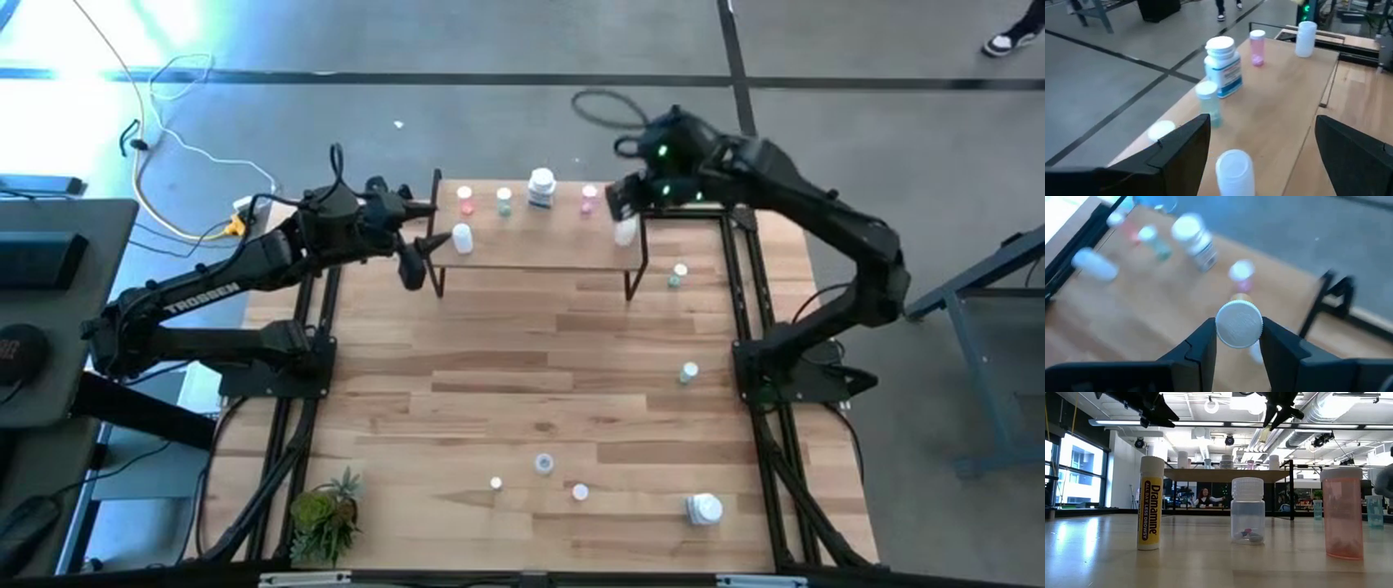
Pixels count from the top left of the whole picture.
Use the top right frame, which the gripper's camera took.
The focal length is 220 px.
<question>Where does the white bottle seen at 1234,177 lie vertically with respect to the gripper's line of approach, according to the wrist camera?
a: 8 cm down
b: 8 cm up</question>
<answer>a: 8 cm down</answer>
<question>depth from camera for the white bottle seen at 1234,177
a: 18 cm
b: 122 cm
c: 64 cm
d: 34 cm</question>
<answer>a: 18 cm</answer>
<question>Sideways adjustment for the white bottle seen at 1234,177?
a: 2 cm to the left
b: 2 cm to the right</question>
<answer>a: 2 cm to the left</answer>
